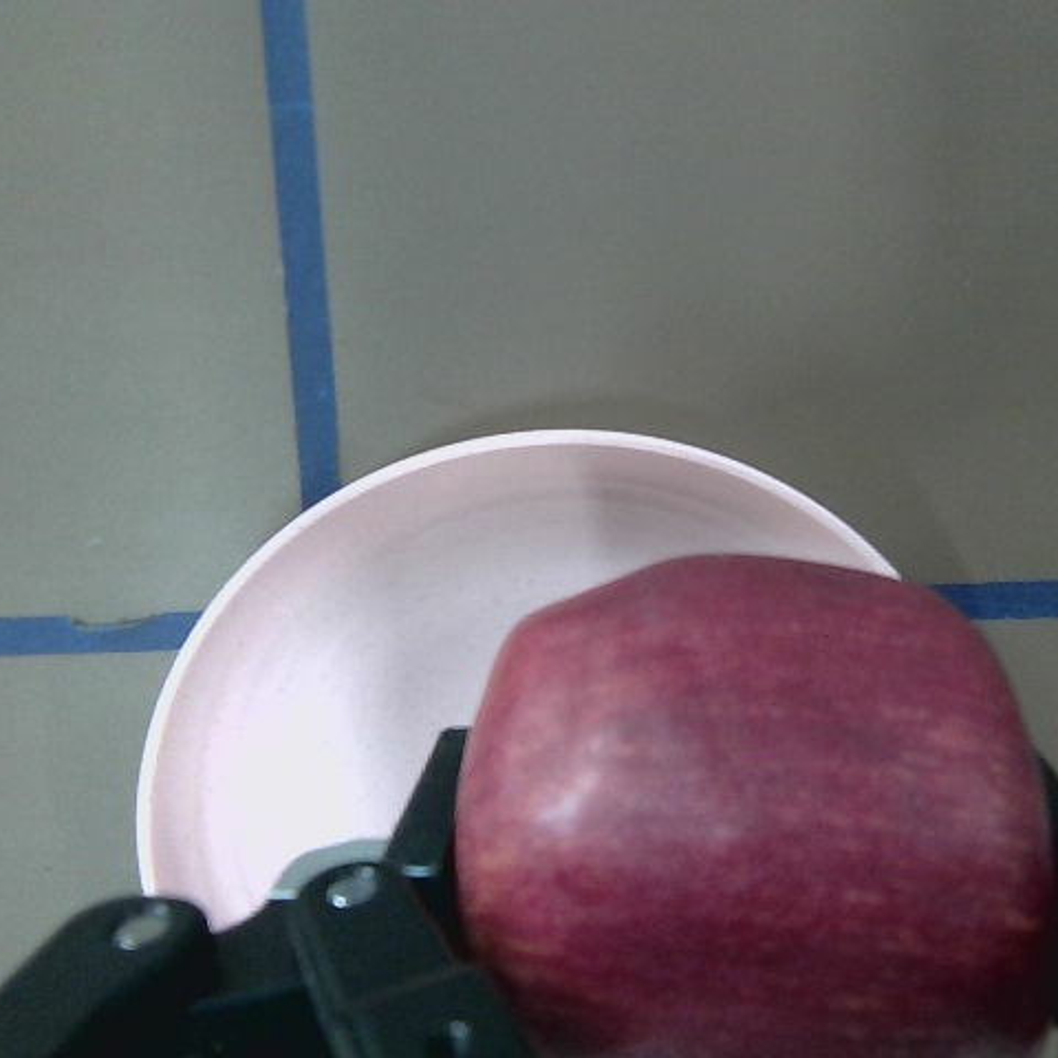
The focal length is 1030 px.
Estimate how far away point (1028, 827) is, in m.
0.122
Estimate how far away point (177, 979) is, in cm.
9.9
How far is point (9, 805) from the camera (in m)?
0.264
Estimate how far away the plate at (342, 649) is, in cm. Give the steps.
True size ≈ 15.4 cm
Edge pixels: (139, 784), (741, 466)
Size in pixels = sqrt((741 - 139)^2 + (784 - 466)^2) = 681 px
Distance from the camera = focal length * true size / size in pixels = 1030 * 15.4 / 681 = 23.3 cm
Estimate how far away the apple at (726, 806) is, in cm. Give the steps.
True size ≈ 7.2 cm
Edge pixels: (457, 806), (1045, 806)
Size in pixels = 1045 - 457 = 588 px
Distance from the camera = focal length * true size / size in pixels = 1030 * 7.2 / 588 = 12.6 cm
